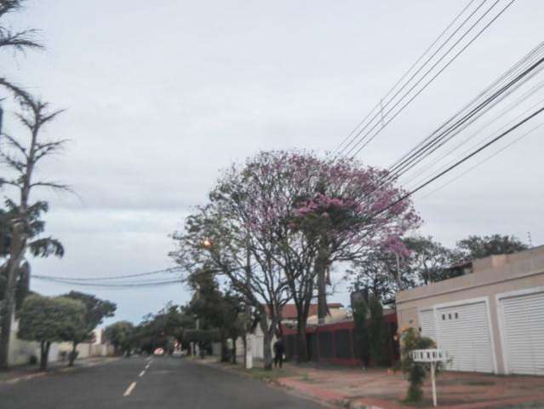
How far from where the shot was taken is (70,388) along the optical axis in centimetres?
2059

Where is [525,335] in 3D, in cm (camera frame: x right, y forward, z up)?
(747, 1731, -385)

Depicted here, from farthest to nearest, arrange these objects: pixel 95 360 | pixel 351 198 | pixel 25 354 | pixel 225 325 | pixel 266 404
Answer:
pixel 95 360
pixel 25 354
pixel 225 325
pixel 351 198
pixel 266 404

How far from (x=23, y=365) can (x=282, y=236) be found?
23.1 m

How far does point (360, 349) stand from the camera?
2741cm

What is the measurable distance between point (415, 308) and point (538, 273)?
318 inches

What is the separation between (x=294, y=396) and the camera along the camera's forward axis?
16.7 meters

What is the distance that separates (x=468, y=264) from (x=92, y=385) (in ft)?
51.3

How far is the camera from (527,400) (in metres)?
11.7

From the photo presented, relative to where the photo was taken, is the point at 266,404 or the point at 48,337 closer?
the point at 266,404

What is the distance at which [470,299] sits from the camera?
20141mm

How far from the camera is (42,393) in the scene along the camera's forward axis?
18.6 meters

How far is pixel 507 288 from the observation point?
18.1 meters

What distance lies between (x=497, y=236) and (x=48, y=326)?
1369 inches

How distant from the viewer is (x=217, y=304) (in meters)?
35.5

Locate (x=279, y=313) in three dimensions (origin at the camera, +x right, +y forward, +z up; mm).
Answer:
(381, 29219, -5392)

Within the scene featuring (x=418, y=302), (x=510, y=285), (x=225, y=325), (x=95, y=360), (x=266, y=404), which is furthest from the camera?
(x=95, y=360)

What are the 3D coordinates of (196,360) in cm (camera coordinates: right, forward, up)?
(-710, 5512, -1464)

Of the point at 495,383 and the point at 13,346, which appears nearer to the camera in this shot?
the point at 495,383

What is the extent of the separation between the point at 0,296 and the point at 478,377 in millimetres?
33045

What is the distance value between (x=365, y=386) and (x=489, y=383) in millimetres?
3570

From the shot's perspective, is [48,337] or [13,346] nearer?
[48,337]

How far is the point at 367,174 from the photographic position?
2888 centimetres
